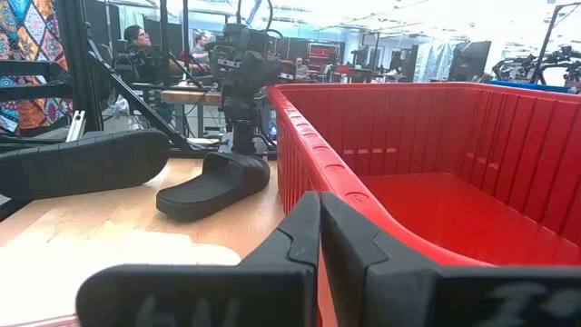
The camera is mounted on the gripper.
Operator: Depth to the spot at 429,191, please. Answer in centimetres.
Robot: The camera is separated from the spot at 429,191 by 58.9 centimetres.
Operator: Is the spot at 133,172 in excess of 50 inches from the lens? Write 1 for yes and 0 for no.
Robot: 0
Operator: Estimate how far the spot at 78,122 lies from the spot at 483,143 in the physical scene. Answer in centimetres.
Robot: The straight-line distance between the spot at 483,143 and the spot at 78,122 is 86.5 centimetres.
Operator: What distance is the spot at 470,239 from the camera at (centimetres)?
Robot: Looking through the camera, the spot at 470,239 is about 43.5 centimetres away.
